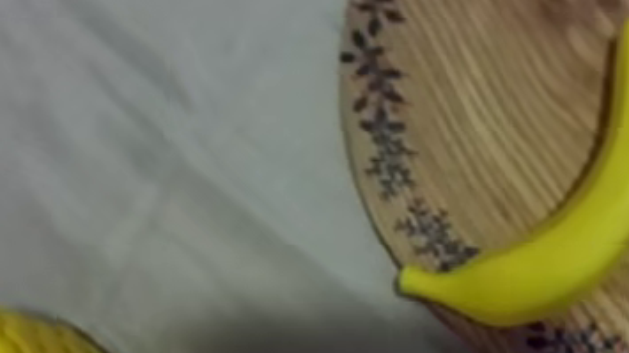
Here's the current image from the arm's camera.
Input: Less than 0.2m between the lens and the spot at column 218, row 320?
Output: no
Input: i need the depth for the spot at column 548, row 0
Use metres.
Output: 0.311m
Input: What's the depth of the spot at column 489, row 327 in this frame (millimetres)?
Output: 305mm
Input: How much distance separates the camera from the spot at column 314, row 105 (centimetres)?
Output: 35.1cm
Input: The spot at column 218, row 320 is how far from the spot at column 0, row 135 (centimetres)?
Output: 20.4cm
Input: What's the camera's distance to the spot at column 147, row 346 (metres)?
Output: 0.379m
